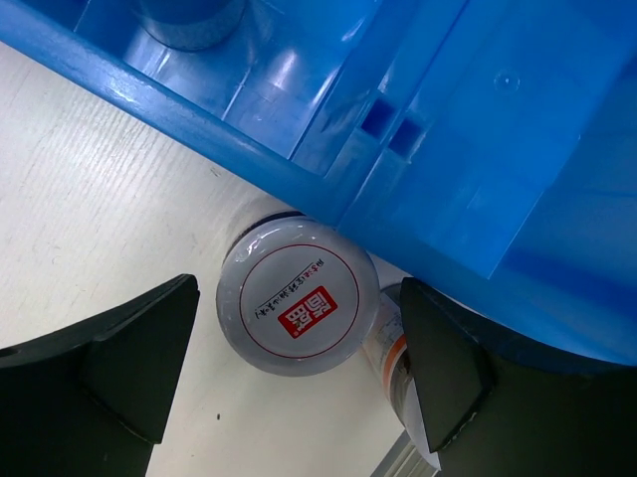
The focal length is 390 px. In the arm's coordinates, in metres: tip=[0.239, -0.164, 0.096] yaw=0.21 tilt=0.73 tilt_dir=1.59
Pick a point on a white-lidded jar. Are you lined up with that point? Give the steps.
White-lidded jar: at (300, 293)
Spot straight below the gripper: (297, 286)
Gap right in the image: about 0.000 m
Gap up in the image: about 0.000 m
Image right, in the arm's axes = (cos(yaw), sin(yaw)) = (cos(0.21), sin(0.21)) = (0.978, 0.208)
Image up, in the arm's axes = (-sin(yaw), cos(yaw)) = (-0.208, 0.978)
Move = gap right * image right + gap up * image up = 0.000 * (0.978, 0.208) + 0.000 * (-0.208, 0.978) = (0.000, 0.000) m
Goal = tip + move = (0.239, -0.164) + (0.000, 0.000) = (0.239, -0.164) m
Distance to move = sqrt(0.000^2 + 0.000^2) = 0.000 m
Lined up (within 0.02 m)? 0.000 < 0.02, so yes
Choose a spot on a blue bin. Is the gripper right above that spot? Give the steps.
Blue bin: at (459, 133)
Spot straight below the gripper: (297, 286)
Gap right in the image: about 0.109 m
Gap up in the image: about 0.067 m
Image right, in the arm's axes = (cos(yaw), sin(yaw)) = (cos(0.21), sin(0.21)) = (0.978, 0.208)
Image up, in the arm's axes = (-sin(yaw), cos(yaw)) = (-0.208, 0.978)
Move = gap right * image right + gap up * image up = 0.109 * (0.978, 0.208) + 0.067 * (-0.208, 0.978) = (0.093, 0.088) m
Goal = tip + move = (0.239, -0.164) + (0.093, 0.088) = (0.332, -0.076) m
Distance to move = sqrt(0.093^2 + 0.088^2) = 0.128 m
Lined up (within 0.02 m)? 0.128 >= 0.02, so no
